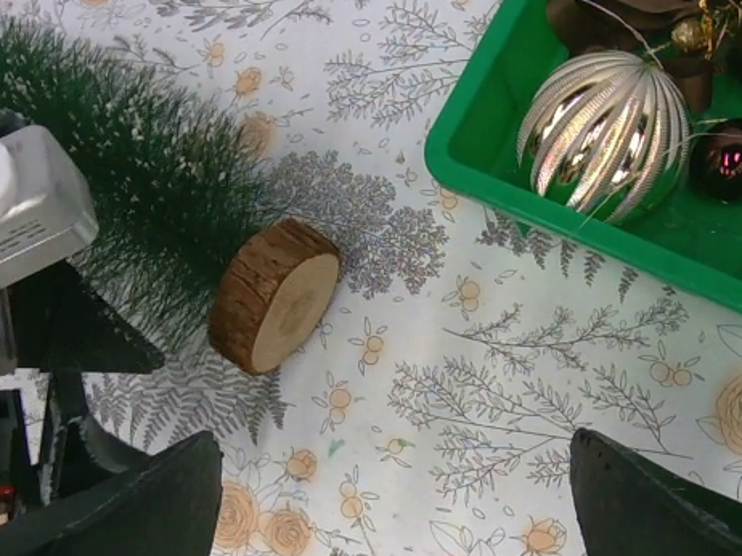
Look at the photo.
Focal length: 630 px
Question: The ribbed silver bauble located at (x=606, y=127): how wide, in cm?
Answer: 7.1 centimeters

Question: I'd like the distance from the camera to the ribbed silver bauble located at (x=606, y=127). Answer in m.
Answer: 0.255 meters

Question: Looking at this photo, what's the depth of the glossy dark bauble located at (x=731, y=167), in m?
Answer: 0.278 meters

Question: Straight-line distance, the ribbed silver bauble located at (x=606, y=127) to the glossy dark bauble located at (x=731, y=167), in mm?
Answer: 68 millimeters

